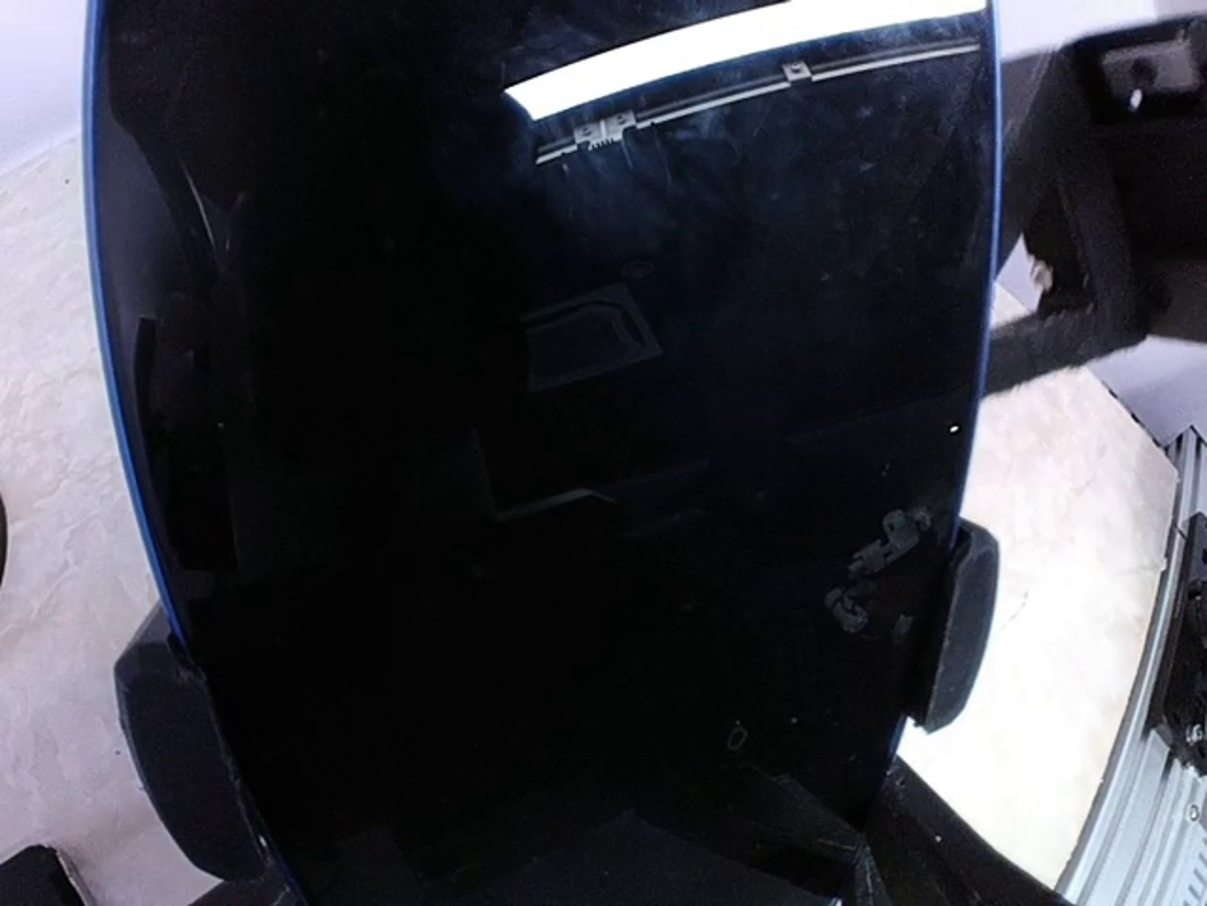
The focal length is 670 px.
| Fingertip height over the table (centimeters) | 12.5 |
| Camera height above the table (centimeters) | 22.9 |
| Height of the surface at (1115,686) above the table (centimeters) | 0.0 |
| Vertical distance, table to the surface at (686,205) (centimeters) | 19.7 |
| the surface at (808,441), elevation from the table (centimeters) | 18.2 |
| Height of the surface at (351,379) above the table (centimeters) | 18.4 |
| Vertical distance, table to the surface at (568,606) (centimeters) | 16.8 |
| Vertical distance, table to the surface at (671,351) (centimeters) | 18.7 |
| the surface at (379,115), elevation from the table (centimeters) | 20.1 |
